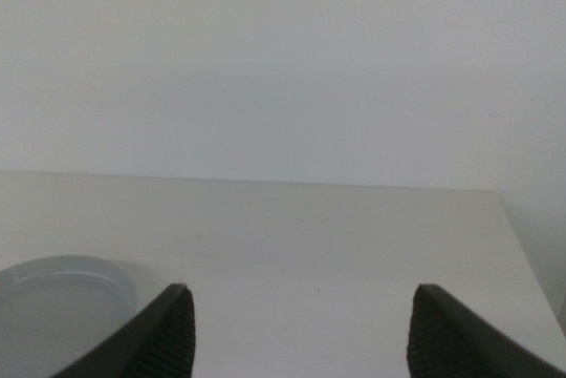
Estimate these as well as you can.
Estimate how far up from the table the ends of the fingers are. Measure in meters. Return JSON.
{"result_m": 0.253}

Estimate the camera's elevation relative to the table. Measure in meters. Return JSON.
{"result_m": 0.341}

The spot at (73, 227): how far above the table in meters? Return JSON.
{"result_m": 0.000}

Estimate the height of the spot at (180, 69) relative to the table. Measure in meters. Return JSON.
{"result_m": 0.162}

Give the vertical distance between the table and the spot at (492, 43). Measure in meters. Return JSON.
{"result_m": 0.197}

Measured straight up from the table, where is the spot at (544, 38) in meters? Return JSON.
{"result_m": 0.204}

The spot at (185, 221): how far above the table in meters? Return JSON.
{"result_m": 0.000}

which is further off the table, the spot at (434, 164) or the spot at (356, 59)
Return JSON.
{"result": "spot at (356, 59)"}

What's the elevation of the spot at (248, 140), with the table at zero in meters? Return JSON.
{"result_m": 0.065}

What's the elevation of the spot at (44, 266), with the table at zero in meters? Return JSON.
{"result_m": 0.016}

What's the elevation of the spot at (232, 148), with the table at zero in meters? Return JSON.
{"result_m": 0.052}

